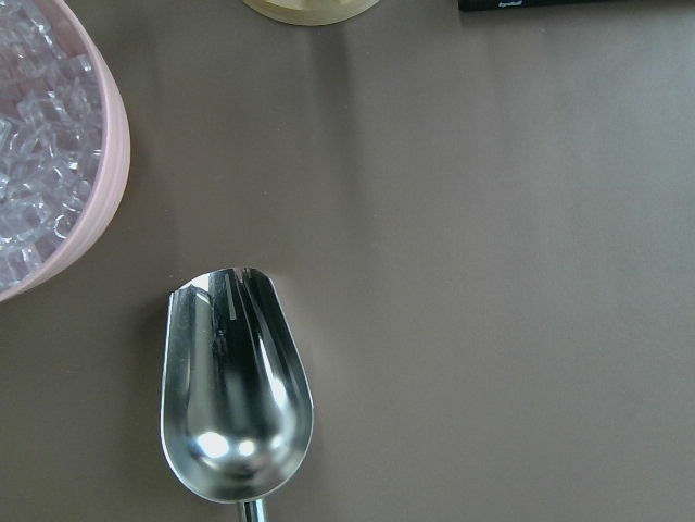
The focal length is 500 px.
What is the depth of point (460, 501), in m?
0.350
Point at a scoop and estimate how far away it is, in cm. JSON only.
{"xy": [237, 408], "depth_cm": 32.5}
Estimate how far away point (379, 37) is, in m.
0.356
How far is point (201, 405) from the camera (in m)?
0.323
